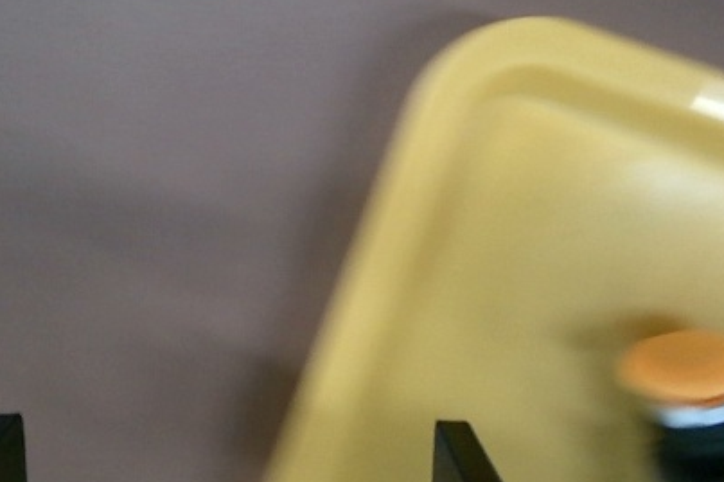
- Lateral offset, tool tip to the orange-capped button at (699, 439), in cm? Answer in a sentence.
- The left/right gap between the gripper fingers and the orange-capped button at (699, 439) measures 14.4 cm right.
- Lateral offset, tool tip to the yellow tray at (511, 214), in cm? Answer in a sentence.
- The left/right gap between the gripper fingers and the yellow tray at (511, 214) measures 9.2 cm right.
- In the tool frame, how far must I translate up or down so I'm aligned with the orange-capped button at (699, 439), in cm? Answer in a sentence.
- For the arm to point straight at the orange-capped button at (699, 439), its up/down shift in the tool frame is 2.8 cm down.
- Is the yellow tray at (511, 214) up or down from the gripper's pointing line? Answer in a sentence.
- For pointing at the yellow tray at (511, 214), the required vertical shift in the gripper frame is up.
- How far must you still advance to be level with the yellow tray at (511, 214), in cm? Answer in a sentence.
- The approach-axis offset between the TCP and the yellow tray at (511, 214) is 8.3 cm.
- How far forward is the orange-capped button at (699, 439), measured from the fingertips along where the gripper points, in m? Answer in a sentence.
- The along-axis distance from the fingertips to the orange-capped button at (699, 439) works out to 0.050 m.
